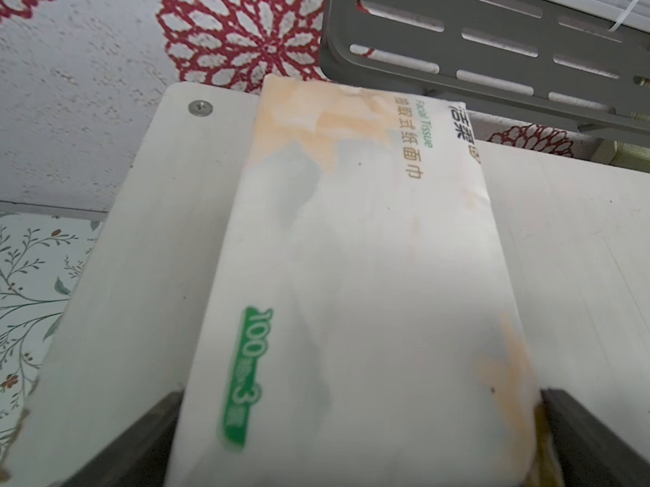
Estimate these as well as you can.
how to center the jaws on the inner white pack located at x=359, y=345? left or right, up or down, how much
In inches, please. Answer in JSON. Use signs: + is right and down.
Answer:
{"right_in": -0.1, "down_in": -0.9}
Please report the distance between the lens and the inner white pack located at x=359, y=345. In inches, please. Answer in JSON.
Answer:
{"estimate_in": 3.3}
